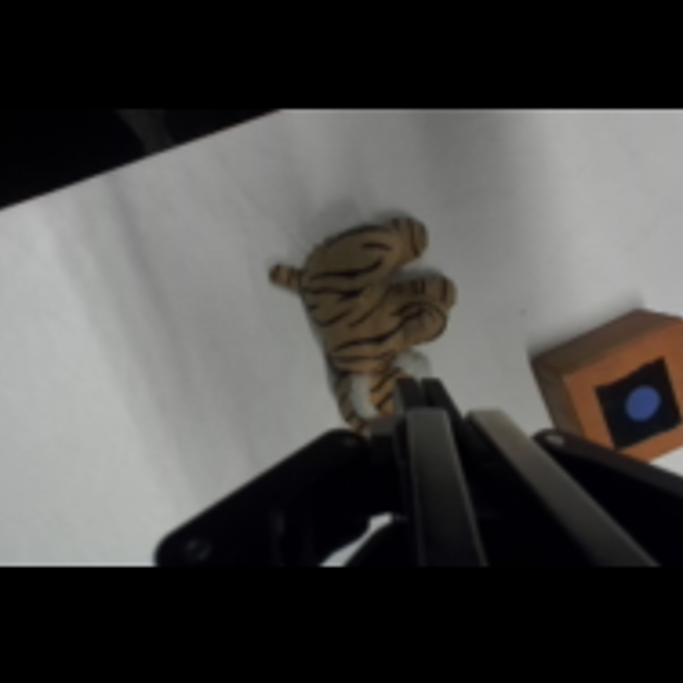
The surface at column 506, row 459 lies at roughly 9.5cm from the camera.
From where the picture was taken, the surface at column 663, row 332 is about 28.3cm away.
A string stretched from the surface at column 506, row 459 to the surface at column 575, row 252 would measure 26.2cm.
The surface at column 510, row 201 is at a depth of 29.8cm.
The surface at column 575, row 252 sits 30.7cm from the camera.
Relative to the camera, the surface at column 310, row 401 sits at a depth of 31.5cm.
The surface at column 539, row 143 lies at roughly 29.2cm from the camera.
